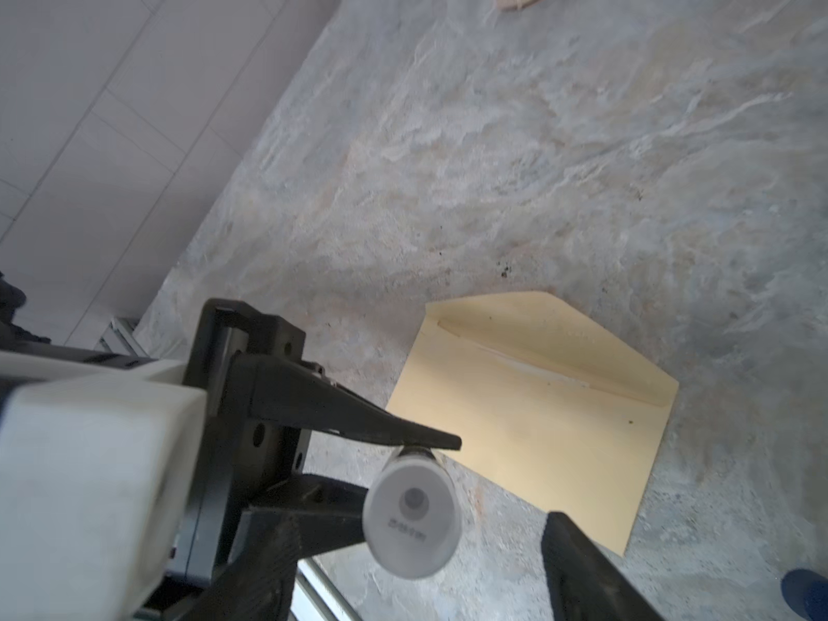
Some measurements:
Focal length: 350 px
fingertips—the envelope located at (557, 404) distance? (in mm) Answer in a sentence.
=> The distance separating the envelope located at (557, 404) from the fingertips is 234 mm.
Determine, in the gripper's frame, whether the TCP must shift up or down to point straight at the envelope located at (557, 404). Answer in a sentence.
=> For pointing at the envelope located at (557, 404), the required vertical shift in gripper coordinates is down.
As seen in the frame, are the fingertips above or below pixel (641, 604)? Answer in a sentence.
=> The fingertips appear above pixel (641, 604) in the frame.
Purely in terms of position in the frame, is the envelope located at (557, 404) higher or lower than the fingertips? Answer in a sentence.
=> In the frame, the envelope located at (557, 404) appears higher than the fingertips.
